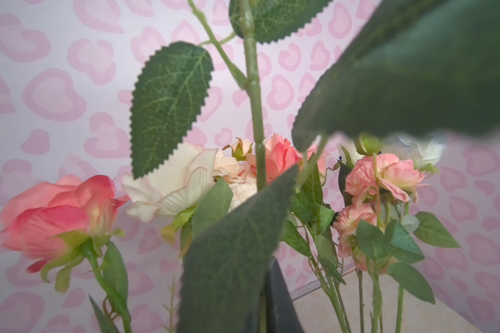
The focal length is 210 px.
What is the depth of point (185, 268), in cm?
7.5
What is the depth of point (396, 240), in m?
0.178
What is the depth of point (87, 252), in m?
0.170
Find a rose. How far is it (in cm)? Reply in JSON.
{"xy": [172, 189], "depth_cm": 16.3}
